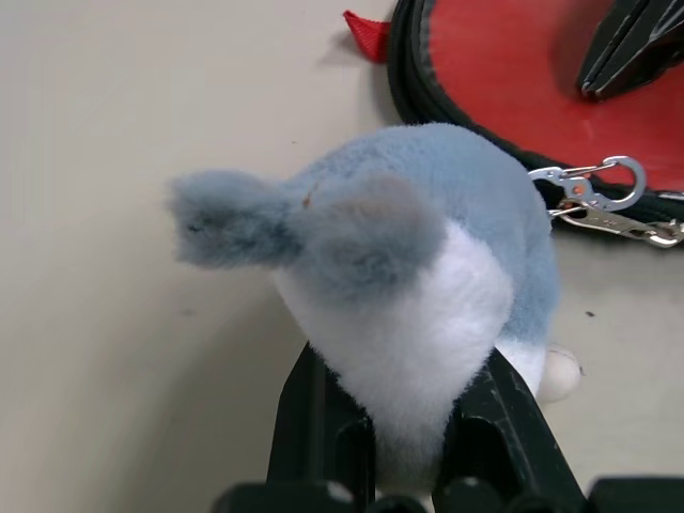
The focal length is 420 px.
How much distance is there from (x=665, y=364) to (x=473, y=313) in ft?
0.295

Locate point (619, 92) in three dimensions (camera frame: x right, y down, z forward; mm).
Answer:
(91, -54, 136)

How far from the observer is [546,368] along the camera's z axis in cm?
10.5

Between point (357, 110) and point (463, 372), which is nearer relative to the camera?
point (463, 372)

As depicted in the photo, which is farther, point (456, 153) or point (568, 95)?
point (568, 95)

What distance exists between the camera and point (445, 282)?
58 millimetres

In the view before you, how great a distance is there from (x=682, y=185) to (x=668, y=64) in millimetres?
43

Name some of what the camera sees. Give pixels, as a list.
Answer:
- plush keychain (417, 267)

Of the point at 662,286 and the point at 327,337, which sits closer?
the point at 327,337

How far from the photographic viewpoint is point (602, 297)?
123 mm

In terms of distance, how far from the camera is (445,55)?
154mm

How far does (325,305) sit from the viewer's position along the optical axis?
2.31 inches

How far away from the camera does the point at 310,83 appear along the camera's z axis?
0.558 ft

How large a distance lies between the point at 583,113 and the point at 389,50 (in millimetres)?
76

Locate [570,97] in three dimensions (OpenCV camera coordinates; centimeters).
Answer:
(7.8, -5.5, 14.2)

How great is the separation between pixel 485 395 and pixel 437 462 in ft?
0.041

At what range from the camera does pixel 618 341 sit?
0.386 feet

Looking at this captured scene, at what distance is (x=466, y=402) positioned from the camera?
0.060 meters
